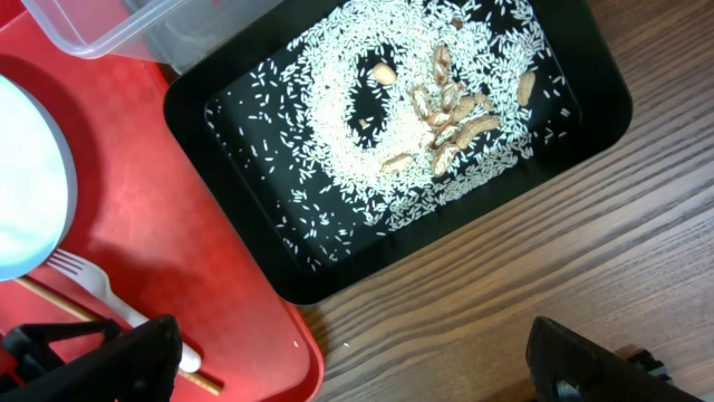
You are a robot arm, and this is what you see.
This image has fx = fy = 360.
Q1. Where does the wooden chopstick sit, left or right, with respect to the gripper?
A1. left

Q2. how much further forward from the gripper tips to the black tray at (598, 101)
Report lengths in mm. Number only.
A2. 179

Q3. What's the left-right separation from the fingertips to the black tray? Report lengths in mm. Number only. Use signs: + is right.
A3. +166

Q4. From the tips of the fingers, how far forward along the approach axis is the wooden chopstick? Report lengths in mm. Number only.
A4. 191

Q5. In the picture from the camera on the wrist, what's the up/down difference between the black tray and the gripper's direction line? Report lengths in mm. Number only. Use signs: + is down.
A5. -31

